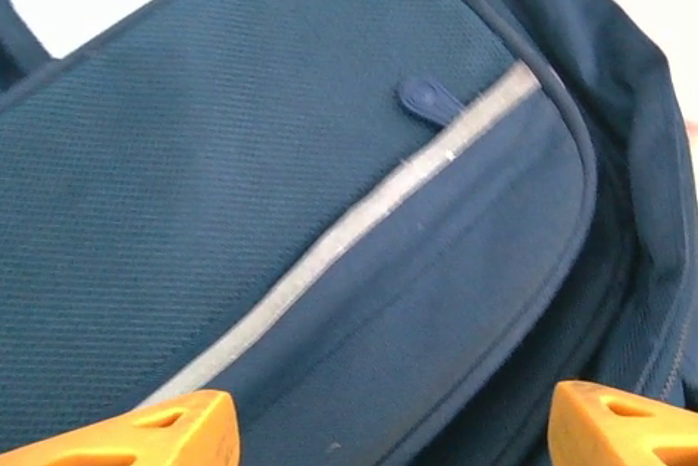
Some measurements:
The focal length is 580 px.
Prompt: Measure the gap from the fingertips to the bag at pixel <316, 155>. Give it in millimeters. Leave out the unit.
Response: 100

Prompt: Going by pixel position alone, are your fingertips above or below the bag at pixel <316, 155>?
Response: below

